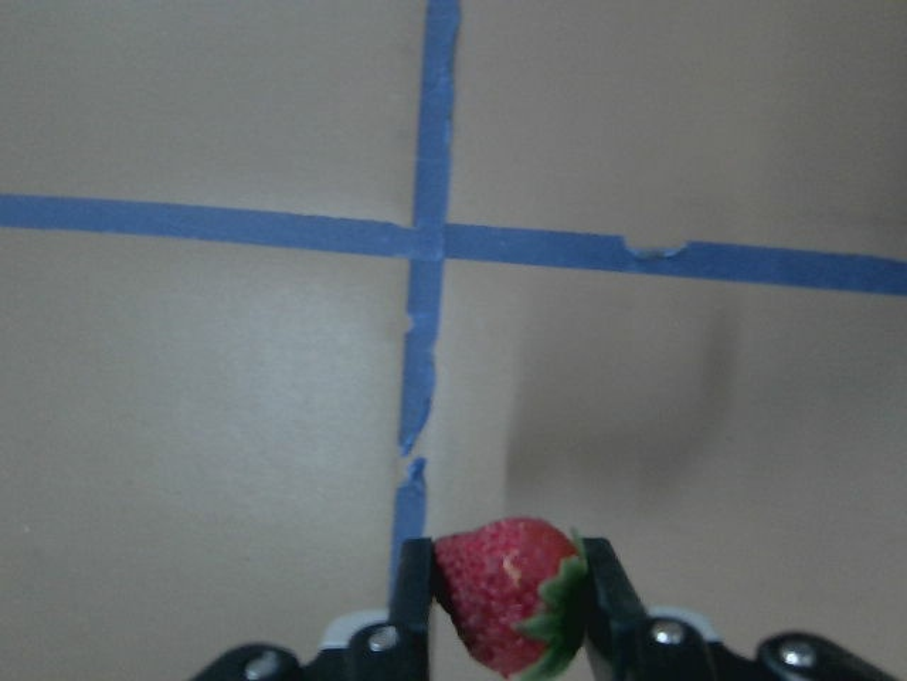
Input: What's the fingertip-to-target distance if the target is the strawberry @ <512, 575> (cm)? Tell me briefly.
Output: Around 3.6 centimeters, I'd say.
